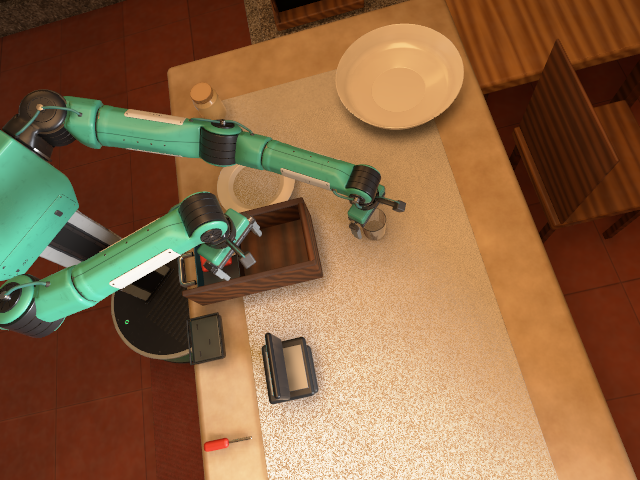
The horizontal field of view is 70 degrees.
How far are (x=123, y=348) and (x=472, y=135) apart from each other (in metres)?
1.90

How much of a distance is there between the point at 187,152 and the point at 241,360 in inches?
23.48

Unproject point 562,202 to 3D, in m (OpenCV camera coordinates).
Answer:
(0.853, -0.132, 1.621)

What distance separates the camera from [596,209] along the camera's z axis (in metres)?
1.68

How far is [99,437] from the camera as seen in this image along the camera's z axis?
2169 millimetres

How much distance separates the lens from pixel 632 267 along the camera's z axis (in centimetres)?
204.6

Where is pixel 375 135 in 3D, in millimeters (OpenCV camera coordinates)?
(179, -337, 1486)

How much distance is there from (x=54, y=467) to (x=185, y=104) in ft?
5.89

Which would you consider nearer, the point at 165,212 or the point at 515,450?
the point at 515,450

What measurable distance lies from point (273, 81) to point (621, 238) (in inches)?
66.80

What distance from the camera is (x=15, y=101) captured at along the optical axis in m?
2.99

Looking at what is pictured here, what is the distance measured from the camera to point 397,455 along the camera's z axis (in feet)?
3.82

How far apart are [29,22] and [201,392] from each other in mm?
3136

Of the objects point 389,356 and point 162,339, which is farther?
point 162,339

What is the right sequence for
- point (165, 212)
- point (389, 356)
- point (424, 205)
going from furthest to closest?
point (165, 212) > point (424, 205) > point (389, 356)

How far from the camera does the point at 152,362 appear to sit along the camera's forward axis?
88.22 inches

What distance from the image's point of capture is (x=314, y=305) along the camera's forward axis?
132.9cm

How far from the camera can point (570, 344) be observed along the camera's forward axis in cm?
119.3

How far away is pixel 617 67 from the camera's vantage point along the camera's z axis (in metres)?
2.39

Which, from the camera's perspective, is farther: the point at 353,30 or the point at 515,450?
the point at 353,30

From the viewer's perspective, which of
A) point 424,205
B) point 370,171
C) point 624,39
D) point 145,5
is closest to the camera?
point 370,171

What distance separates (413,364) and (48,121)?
42.09 inches

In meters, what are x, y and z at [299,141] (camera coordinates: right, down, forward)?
(-0.068, -0.326, 1.524)
